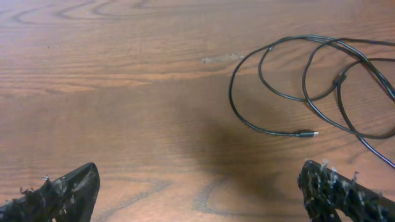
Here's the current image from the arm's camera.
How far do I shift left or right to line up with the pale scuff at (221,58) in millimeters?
Right 49 mm.
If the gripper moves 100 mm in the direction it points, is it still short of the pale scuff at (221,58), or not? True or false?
True.
